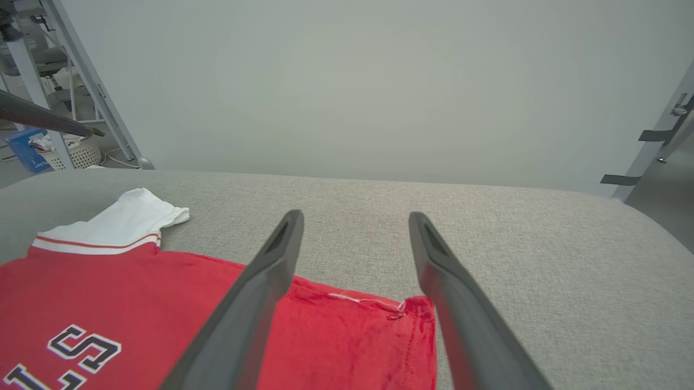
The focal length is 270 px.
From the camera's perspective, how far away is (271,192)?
0.377m

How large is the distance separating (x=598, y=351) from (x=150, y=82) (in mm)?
863

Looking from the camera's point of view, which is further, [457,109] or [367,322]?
[457,109]

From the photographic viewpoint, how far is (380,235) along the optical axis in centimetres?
28.9

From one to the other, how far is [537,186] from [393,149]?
0.983ft

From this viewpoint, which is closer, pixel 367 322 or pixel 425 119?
pixel 367 322

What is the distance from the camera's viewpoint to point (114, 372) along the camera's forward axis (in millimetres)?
183

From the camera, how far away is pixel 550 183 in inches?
20.56

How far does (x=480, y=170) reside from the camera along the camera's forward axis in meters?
0.543

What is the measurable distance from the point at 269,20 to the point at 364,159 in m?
0.320

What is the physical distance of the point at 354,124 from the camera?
0.550 m

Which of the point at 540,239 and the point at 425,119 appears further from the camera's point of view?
the point at 425,119

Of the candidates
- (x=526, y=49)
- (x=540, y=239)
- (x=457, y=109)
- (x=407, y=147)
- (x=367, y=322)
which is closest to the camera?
(x=367, y=322)

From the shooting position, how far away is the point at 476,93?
18.17 inches

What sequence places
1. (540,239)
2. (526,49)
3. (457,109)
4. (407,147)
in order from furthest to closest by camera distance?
(407,147) > (457,109) > (526,49) > (540,239)

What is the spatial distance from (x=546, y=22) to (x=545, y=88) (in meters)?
0.100

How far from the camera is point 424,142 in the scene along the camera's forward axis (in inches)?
21.19

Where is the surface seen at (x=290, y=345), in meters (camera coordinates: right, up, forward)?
(-0.040, -0.112, 0.195)

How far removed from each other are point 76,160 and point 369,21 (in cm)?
156.6

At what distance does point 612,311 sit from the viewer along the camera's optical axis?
0.675ft

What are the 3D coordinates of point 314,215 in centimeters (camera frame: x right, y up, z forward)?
(-3.8, -2.7, 32.5)

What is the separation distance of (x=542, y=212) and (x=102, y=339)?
1.501 feet

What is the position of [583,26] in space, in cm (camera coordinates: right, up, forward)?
(34.7, 24.5, 36.8)
